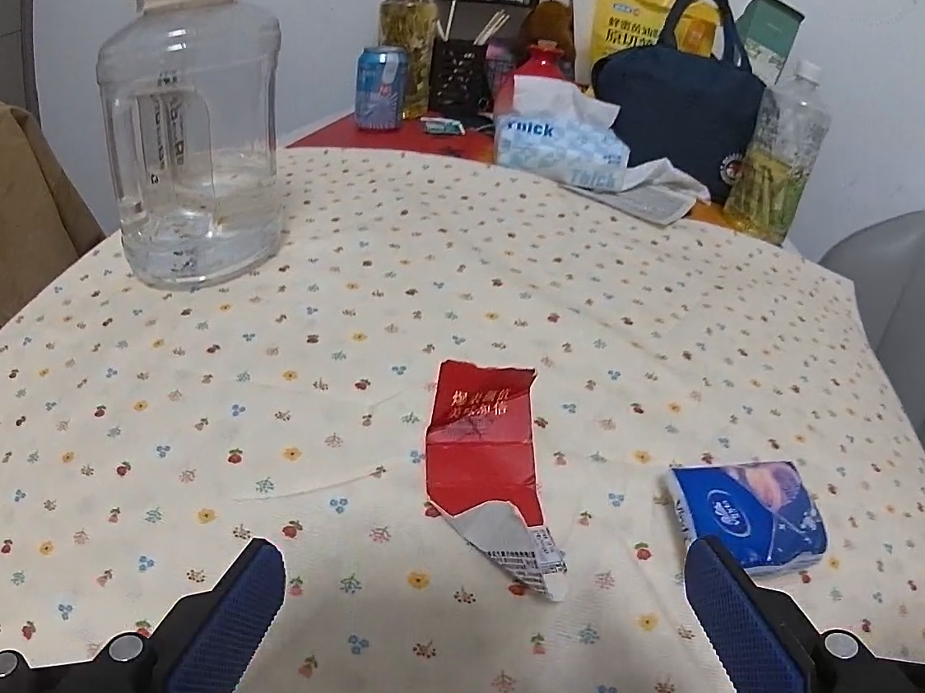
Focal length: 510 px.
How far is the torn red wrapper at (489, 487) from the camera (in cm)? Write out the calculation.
Physical size ≈ 8.3 cm
Edges: (469, 362), (502, 568)
Size in pixels = √((502 - 469)² + (568 - 362)²) = 209 px
Depth = focal length × physical size / size in pixels = 510 × 8.3 / 209 = 20.3 cm
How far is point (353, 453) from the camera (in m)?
0.215
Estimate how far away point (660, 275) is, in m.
0.382
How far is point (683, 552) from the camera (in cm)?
19.9
